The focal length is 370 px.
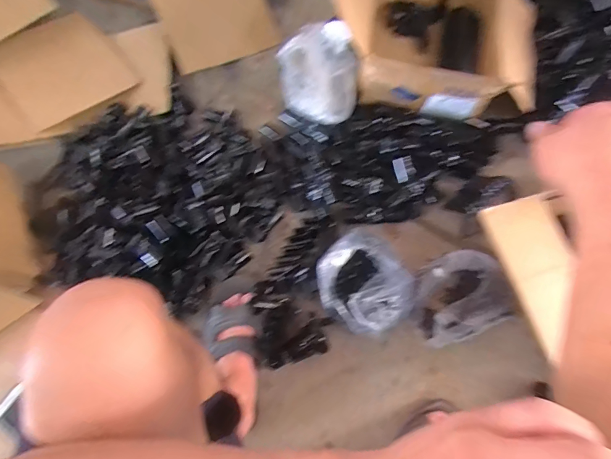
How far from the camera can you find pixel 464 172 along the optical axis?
2.652 feet

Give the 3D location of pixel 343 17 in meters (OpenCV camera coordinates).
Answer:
(0.075, -0.412, 0.712)

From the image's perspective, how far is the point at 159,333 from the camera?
0.291 meters

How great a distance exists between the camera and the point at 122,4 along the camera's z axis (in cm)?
106.7

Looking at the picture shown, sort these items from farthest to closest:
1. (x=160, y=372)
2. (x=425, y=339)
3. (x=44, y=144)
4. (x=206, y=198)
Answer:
1. (x=44, y=144)
2. (x=206, y=198)
3. (x=425, y=339)
4. (x=160, y=372)

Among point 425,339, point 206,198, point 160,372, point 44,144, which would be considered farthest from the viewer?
point 44,144

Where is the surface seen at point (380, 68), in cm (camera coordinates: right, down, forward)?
(15.6, -33.2, 75.8)

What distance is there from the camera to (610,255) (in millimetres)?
260

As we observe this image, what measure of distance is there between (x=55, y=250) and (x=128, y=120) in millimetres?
331

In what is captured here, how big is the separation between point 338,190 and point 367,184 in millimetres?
64

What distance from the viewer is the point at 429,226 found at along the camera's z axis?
2.605 feet

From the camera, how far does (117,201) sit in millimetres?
753

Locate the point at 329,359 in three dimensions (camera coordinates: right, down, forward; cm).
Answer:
(4.8, 25.9, 72.8)

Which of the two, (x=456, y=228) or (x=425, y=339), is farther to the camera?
(x=456, y=228)

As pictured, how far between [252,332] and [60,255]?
0.448 meters

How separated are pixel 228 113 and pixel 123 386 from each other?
730 mm

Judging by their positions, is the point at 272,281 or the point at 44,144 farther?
the point at 44,144

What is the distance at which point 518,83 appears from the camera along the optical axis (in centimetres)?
73.0

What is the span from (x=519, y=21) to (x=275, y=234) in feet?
2.338

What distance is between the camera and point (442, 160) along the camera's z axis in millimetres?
809

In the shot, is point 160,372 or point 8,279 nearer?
point 160,372

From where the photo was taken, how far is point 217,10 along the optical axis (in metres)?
0.916

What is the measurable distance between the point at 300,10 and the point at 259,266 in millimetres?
746
